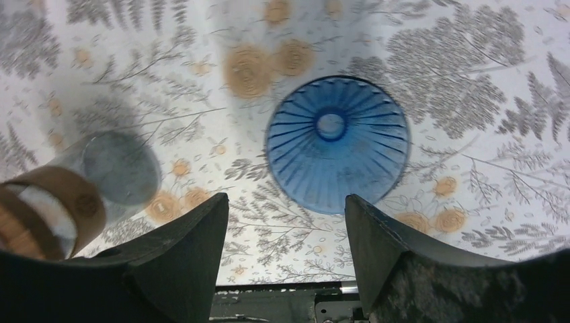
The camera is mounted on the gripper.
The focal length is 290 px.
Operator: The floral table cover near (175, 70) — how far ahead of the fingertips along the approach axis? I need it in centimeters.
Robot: 15.1 centimeters
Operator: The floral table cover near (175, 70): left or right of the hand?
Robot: left
